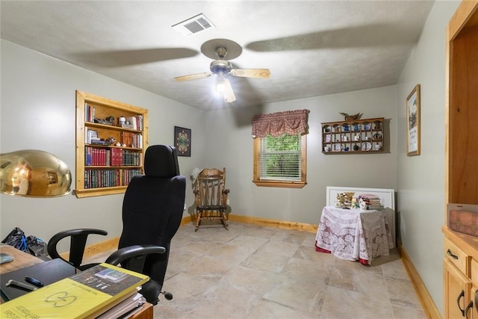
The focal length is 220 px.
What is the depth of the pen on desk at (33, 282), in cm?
84.0
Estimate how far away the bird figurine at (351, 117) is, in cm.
358.8
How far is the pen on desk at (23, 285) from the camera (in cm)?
78.8
